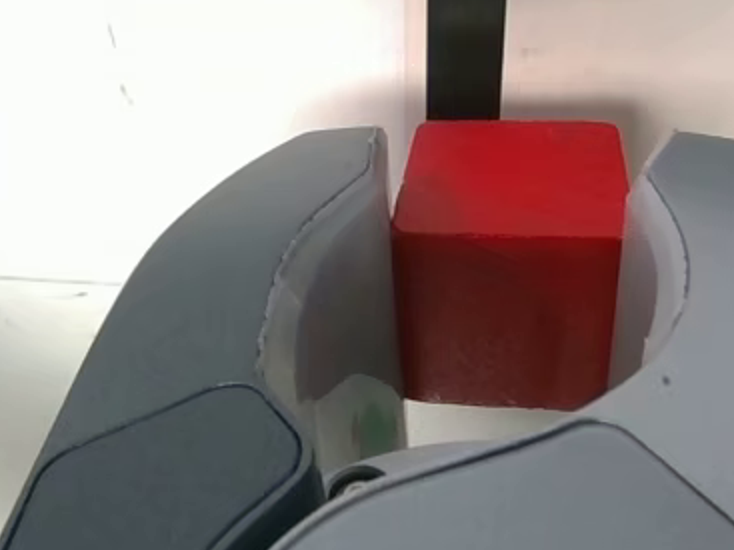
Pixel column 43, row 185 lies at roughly 21.8cm from the camera.
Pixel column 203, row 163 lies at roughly 20.8cm from the camera.
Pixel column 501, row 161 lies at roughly 14.2cm from the camera.
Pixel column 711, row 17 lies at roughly 17.0cm from the camera.
